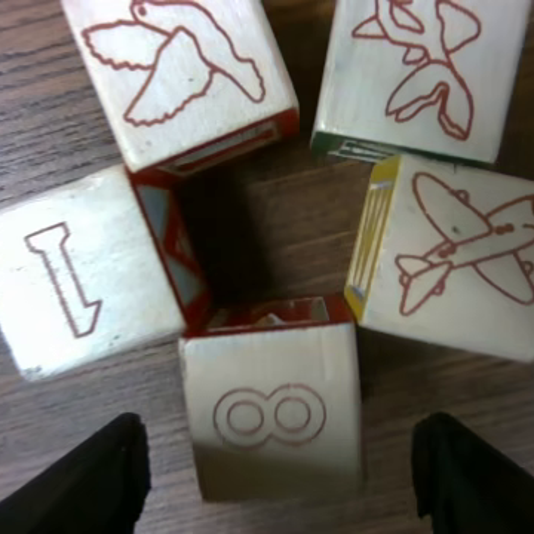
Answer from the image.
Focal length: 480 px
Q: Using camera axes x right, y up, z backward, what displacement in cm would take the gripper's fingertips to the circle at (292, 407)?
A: (0.1, 1.0, 1.4)
